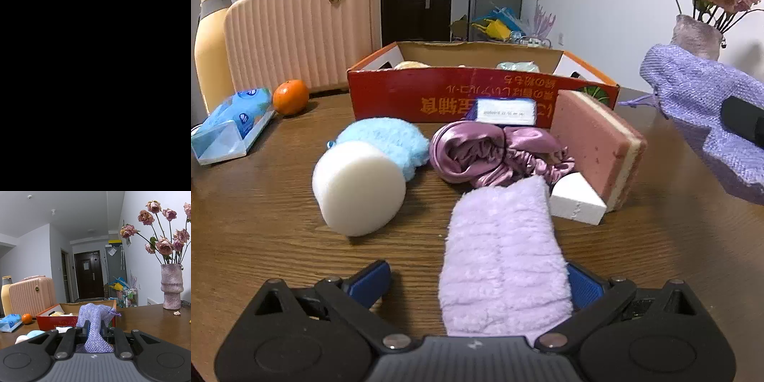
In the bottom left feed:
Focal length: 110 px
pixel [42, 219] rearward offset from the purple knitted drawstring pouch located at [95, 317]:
2.15 metres.
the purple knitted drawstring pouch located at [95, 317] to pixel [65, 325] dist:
0.30 metres.
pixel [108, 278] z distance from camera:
3.07 metres.
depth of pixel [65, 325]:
0.37 metres.
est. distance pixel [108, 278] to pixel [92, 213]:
1.90 metres.
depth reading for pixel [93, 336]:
0.09 metres.
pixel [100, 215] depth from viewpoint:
2.62 metres.
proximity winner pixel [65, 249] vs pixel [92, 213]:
Pixel [92, 213].
